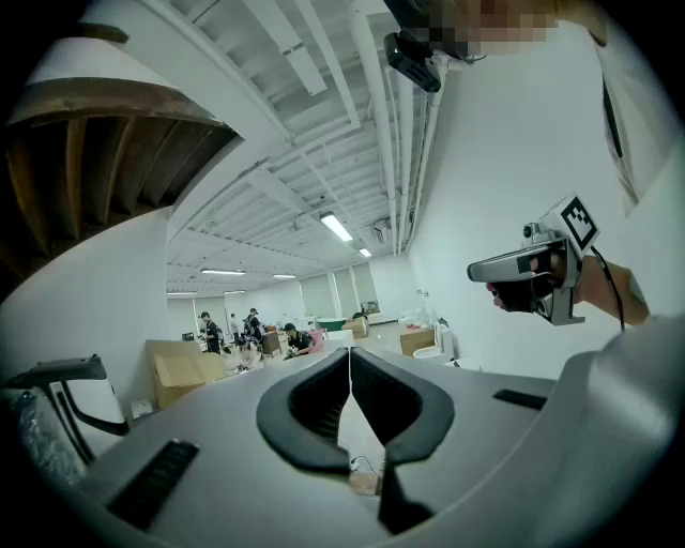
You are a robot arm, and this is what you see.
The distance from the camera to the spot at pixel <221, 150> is 35 in.
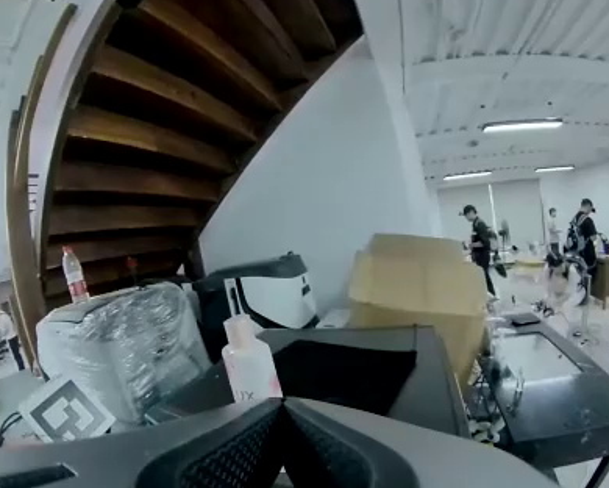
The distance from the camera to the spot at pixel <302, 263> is 58 in.
